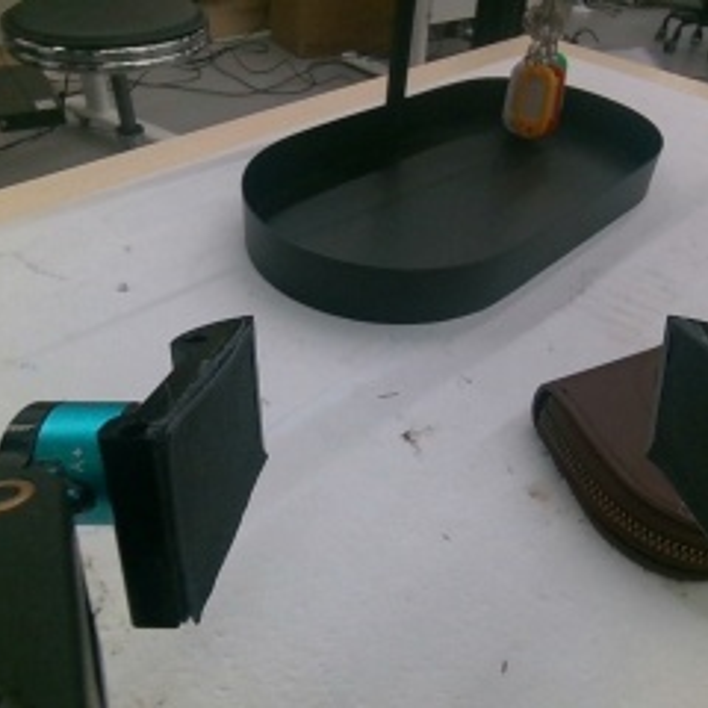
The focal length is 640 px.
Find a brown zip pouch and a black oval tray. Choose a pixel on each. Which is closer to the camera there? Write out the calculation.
Brown zip pouch: pixel (603, 429), depth ≈ 21.7 cm
Black oval tray: pixel (441, 193), depth ≈ 38.8 cm
Compare the depths: 21.7 < 38.8
Closer: brown zip pouch
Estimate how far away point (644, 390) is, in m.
0.23
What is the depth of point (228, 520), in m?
0.09
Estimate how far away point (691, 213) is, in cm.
39.6
